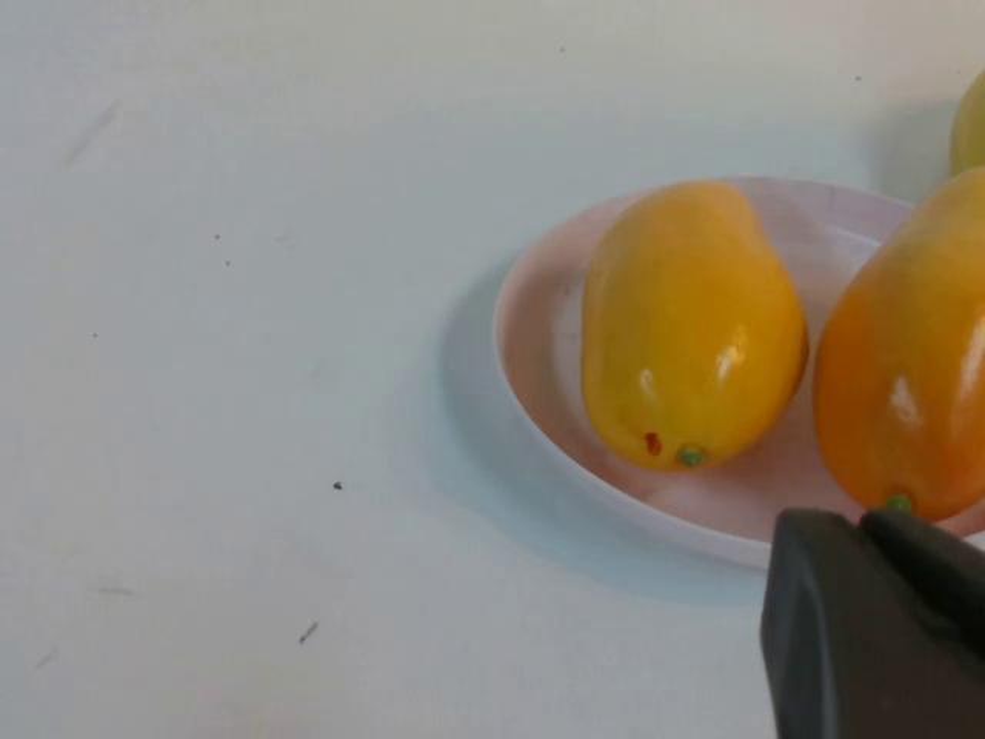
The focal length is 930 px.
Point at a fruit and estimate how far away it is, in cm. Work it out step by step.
Position in the image: (693, 319)
Endpoints: (584, 326), (805, 326)
Size in the image = 805 - 584 = 221 px
Physical size ≈ 6.1 cm
Distance = focal length · physical size / size in the image = 930 · 6.1 / 221 = 25.7 cm
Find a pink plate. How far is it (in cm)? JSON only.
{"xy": [719, 511], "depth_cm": 27.0}
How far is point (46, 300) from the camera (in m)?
0.37
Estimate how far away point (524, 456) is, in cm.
29.3
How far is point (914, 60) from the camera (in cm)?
49.2
